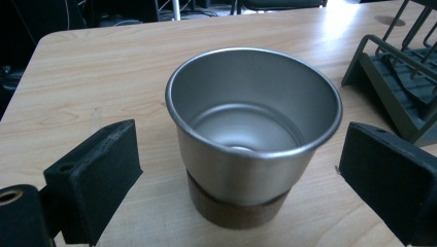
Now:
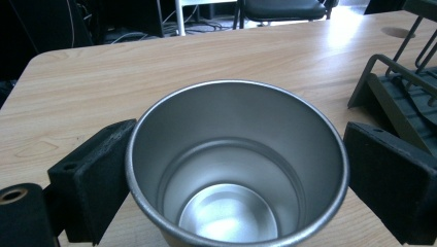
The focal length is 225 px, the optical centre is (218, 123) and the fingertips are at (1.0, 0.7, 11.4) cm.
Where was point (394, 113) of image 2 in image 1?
[382, 88]
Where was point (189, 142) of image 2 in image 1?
[205, 104]
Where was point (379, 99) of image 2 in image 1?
[370, 76]
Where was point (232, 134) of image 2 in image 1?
[241, 98]
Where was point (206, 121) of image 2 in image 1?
[221, 85]
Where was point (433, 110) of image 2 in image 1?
[415, 85]
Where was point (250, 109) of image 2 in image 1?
[260, 74]
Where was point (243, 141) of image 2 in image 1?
[251, 105]
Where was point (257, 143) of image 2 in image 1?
[262, 106]
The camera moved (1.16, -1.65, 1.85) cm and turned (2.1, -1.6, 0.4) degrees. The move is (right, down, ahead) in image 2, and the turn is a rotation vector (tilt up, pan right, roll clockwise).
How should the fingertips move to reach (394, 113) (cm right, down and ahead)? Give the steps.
Same point in image 1: (382, 88)
Lens distortion: small
Without the rotation = (382, 88) rotated by (-2.1, 1.6, -0.4) degrees = (391, 95)
Shift in y = 95 - 113 = -18 px
Pixels from centre = 95 - 123 = -28 px
Depth = (focal length * move down - pixels from centre * move ahead) / shift = (225 * (-1.65) - (-28) * 1.85) / (-18) = (-371.25 - (-51.8)) / (-18) = -319.45 / (-18) = 17.7 cm
Right of the camera ~ 14.0 cm
Down from the camera ~ -0.8 cm
From the fingertips = (right, down, depth) - fingertips = (14.0, -0.8, 17.7) - (1.0, 0.7, 11.4) = (13.0, -1.5, 6.3) cm
Between the fingers? no
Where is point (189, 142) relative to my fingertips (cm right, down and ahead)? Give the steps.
Same point in image 1: (205, 104)
Lens distortion: small
Without the rotation = (205, 104) rotated by (-2.1, 1.6, -0.4) degrees = (211, 112)
Shift in y = 112 - 142 = -30 px
Pixels from centre = 112 - 123 = -11 px
Depth = (focal length * move down - pixels from centre * move ahead) / shift = (225 * (-1.65) - (-11) * 1.85) / (-30) = (-371.25 - (-20.35)) / (-30) = -350.9 / (-30) = 11.7 cm
Right of the camera = (x - centre x) * depth / focal length = (189 - 218) * 11.7 / 225 = -1.5 cm
Down from the camera = (y - centre y) * depth / focal length = (142 - 123) * 11.7 / 225 = 1.0 cm
From the fingertips = (right, down, depth) - fingertips = (-1.5, 1.0, 11.7) - (1.0, 0.7, 11.4) = (-2.5, 0.3, 0.3) cm
Between the fingers? maybe
